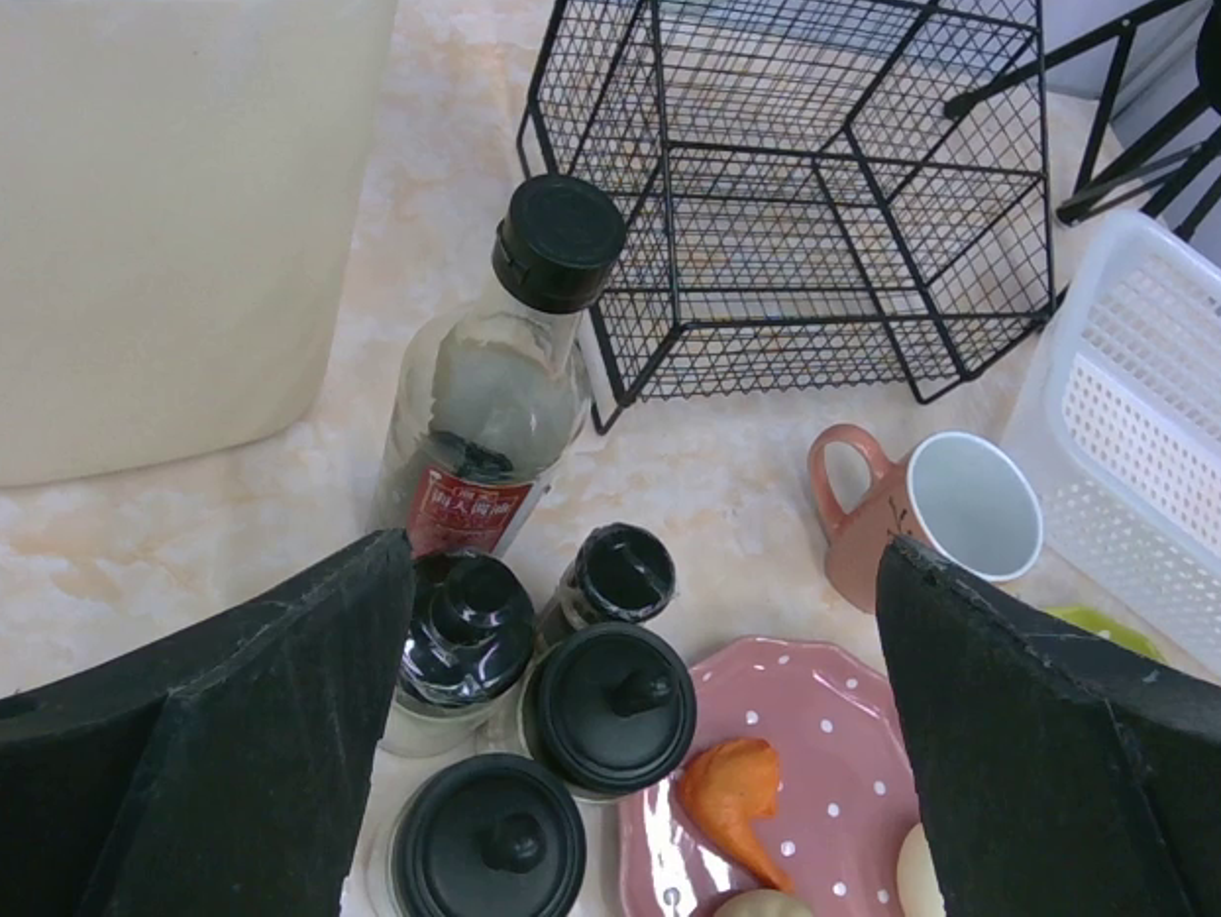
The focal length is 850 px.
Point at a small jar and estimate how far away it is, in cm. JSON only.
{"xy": [479, 853], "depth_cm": 26.8}
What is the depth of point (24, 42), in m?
0.178
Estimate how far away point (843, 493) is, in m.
0.530
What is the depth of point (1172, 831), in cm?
6.5
